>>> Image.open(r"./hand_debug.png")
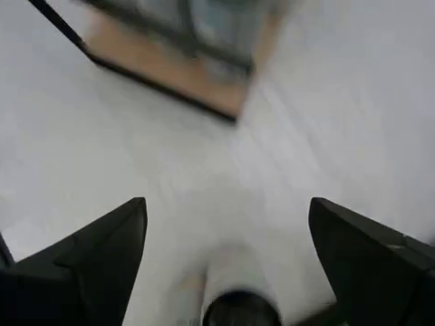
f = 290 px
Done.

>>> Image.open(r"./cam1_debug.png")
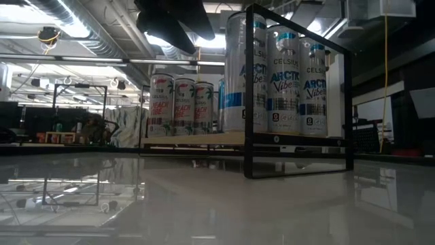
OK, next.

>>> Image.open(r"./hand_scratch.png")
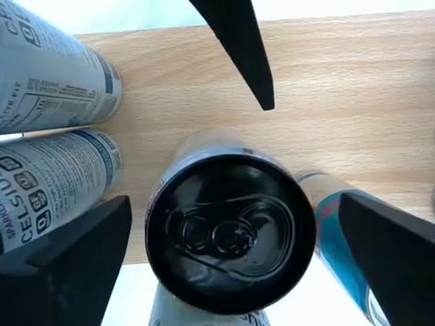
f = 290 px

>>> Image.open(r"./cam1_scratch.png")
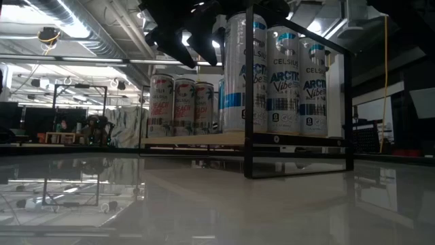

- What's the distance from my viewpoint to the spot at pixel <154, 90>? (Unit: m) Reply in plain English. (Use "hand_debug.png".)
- 0.372 m or so.
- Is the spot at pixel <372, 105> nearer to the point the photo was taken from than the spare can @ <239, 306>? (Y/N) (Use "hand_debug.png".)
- N.
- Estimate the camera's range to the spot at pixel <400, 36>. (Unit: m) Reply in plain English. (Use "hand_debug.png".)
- 0.368 m, roughly.
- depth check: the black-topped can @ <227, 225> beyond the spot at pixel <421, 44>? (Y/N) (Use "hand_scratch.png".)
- N.
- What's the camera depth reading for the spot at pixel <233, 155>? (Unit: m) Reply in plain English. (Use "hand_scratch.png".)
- Depth: 0.089 m.
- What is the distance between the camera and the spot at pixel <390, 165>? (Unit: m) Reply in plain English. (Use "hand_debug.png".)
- Maybe 0.358 m.
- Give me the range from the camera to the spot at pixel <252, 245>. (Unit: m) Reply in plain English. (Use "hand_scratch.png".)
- Somewhere near 0.093 m.
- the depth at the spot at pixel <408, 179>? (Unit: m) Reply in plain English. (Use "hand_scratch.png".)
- About 0.257 m.
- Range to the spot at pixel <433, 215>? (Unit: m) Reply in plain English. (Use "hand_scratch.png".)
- The depth is 0.265 m.
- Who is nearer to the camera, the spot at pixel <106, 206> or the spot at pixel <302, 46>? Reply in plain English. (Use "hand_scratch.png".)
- It looks like the spot at pixel <106, 206> is nearer.
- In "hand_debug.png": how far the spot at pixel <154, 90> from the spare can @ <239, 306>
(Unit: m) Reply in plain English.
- Estimated: 0.271 m.
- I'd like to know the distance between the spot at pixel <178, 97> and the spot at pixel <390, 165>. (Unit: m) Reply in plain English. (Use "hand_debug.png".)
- I get 0.269 m.
